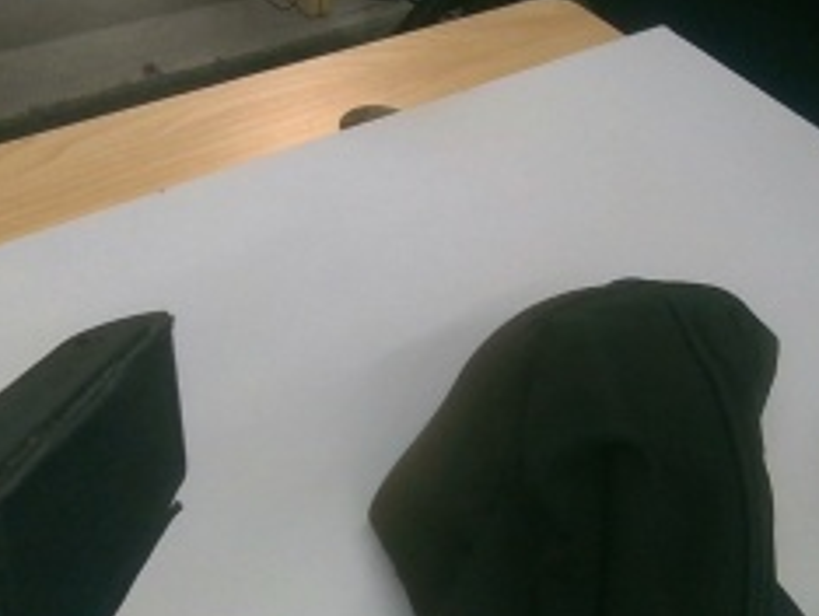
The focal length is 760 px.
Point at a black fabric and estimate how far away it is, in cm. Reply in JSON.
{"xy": [572, 509], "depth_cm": 20.5}
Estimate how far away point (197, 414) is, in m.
0.296
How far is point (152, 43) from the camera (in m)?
1.507
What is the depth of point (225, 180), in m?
0.386
